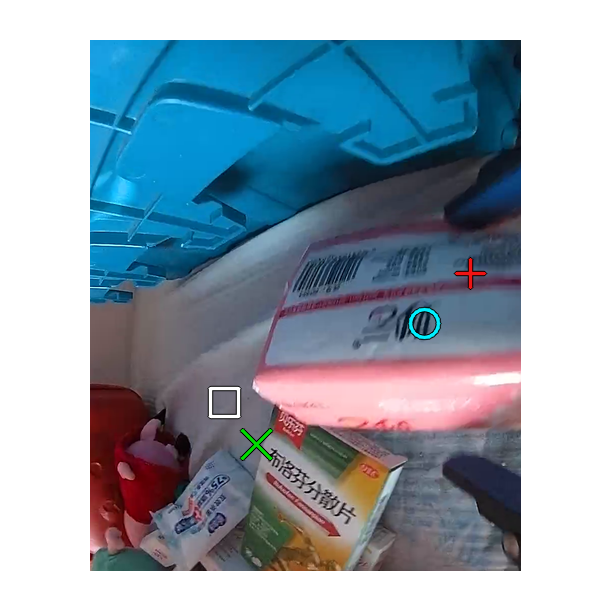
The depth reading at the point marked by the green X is 228 millimetres.
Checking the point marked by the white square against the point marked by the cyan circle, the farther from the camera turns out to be the point marked by the white square.
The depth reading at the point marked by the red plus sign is 87 millimetres.
